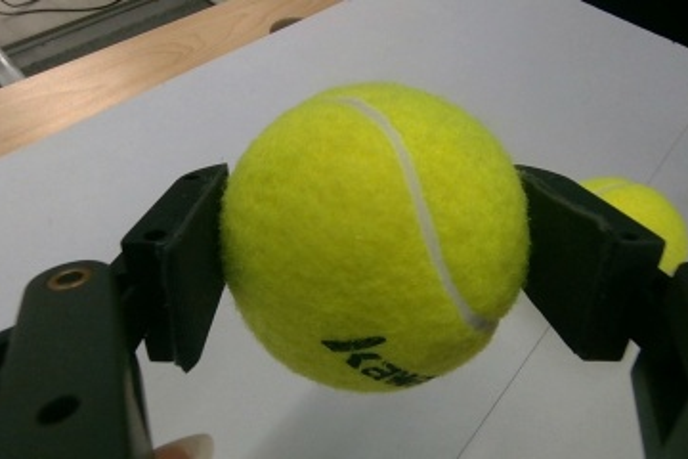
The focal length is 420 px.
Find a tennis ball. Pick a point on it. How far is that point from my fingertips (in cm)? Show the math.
Where the fingertips would meet: pixel (360, 211), depth ≈ 10.8 cm
Tennis ball: pixel (373, 213), depth ≈ 5.9 cm
Forward = object depth - fingertip depth = 5.9 - 10.8 = -4.9 cm
Right of the fingertips ≈ 0.0 cm
Down from the fingertips ≈ 0.2 cm
Total distance = sqrt(forward^2 + right^2 + down^2) = sqrt((-4.9)^2 + 0.0^2 + 0.2^2) = 4.9 cm
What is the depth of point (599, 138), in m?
0.31
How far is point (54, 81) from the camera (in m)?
0.34
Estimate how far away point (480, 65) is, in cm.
35.1
